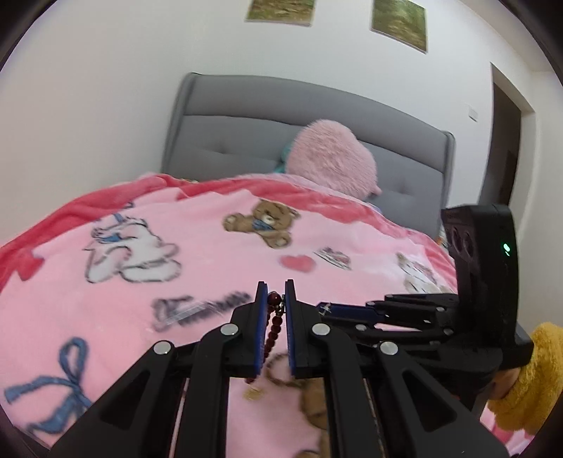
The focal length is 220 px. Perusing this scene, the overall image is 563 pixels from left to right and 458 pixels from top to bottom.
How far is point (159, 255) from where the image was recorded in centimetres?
35.9

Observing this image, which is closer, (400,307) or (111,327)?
(400,307)

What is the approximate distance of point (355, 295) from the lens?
1.321 ft

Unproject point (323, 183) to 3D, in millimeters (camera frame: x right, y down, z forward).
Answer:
(174, -208, 817)

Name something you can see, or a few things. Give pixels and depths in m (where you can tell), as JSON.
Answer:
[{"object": "pink blanket", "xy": [197, 267], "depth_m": 0.377}, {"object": "grey headboard", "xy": [228, 130], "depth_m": 0.937}, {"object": "fluffy pink cushion", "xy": [330, 158], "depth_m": 0.787}, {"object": "doorway", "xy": [503, 154]}, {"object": "dark red bead bracelet", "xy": [272, 328]}]

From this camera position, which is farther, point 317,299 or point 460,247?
point 317,299

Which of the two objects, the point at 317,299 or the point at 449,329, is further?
the point at 317,299

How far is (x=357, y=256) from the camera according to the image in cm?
56.9

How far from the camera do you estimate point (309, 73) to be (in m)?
0.91

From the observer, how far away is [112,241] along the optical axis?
0.35m

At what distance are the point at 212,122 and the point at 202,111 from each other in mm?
104

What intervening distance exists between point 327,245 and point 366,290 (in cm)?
20.0

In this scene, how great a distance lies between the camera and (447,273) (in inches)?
22.35

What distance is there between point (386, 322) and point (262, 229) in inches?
17.90

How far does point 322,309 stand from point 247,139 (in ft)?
3.07

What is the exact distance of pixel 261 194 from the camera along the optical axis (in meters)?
0.68

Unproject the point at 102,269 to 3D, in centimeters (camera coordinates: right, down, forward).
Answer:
(-30.6, 5.6, 28.1)

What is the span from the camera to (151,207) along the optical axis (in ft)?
1.74
